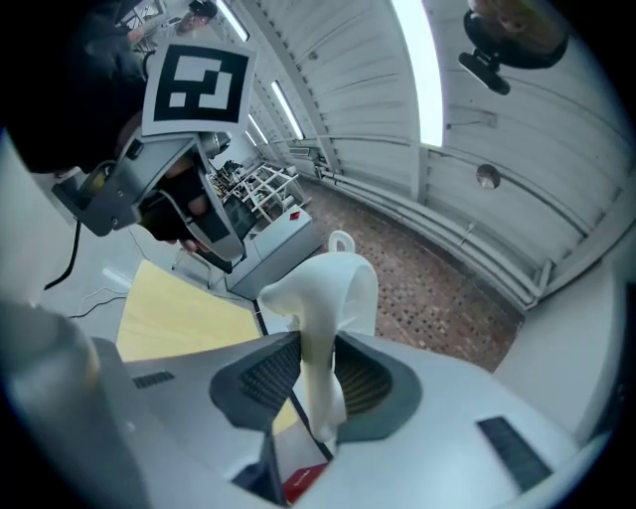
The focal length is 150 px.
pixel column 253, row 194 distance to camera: 306 centimeters
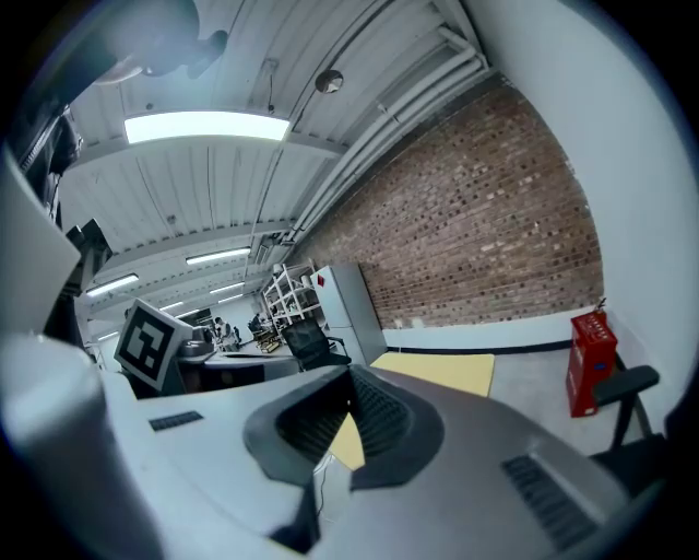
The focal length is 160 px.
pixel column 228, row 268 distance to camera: 365 centimeters
